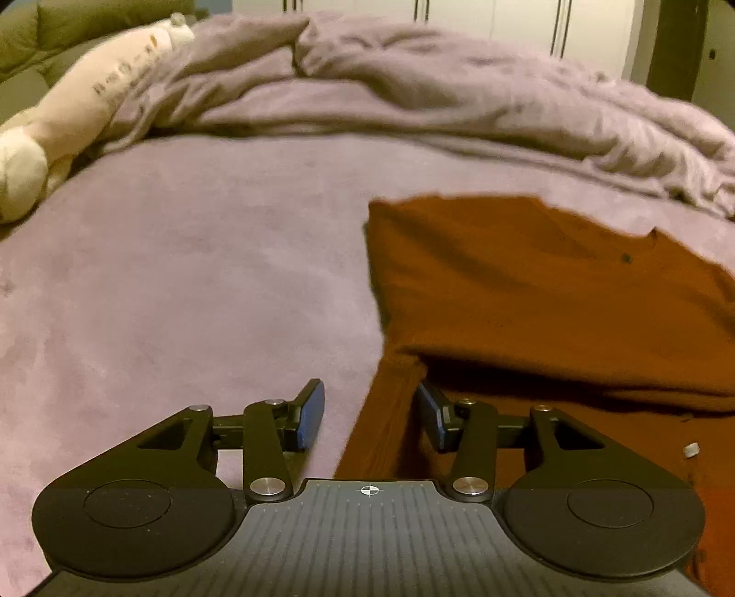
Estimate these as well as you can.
Input: Where along the depth axis is the rumpled mauve duvet at pixel (436, 96), counting from the camera?
Output: 403 mm
Input: Where in the image do you see the rust-brown sweater, and how far from the camera (in mm)?
Output: (551, 294), 195 mm
Input: Which one is deeper in the image, the point at (369, 14) or the bed at pixel (184, 284)?
Output: The point at (369, 14)
Input: Is the point at (229, 439) more remote from the camera than the point at (143, 90)?
Output: No
